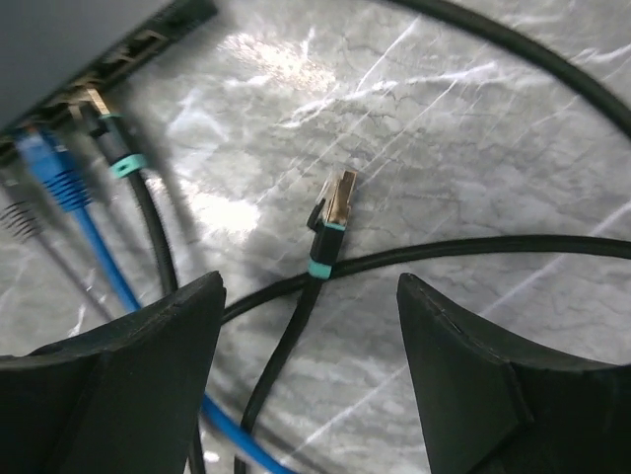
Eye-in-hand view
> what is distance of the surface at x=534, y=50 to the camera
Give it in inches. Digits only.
5.3
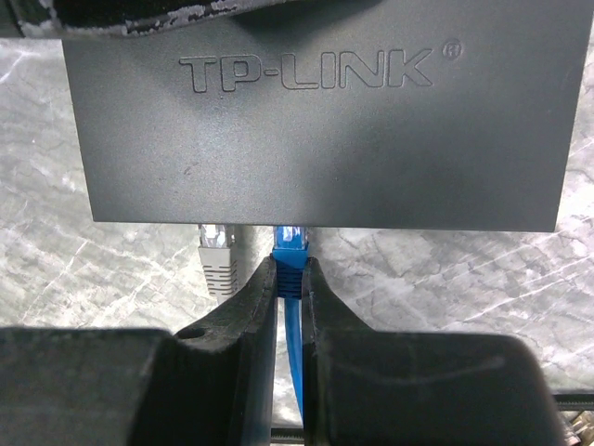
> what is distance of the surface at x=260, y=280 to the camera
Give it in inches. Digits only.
4.4
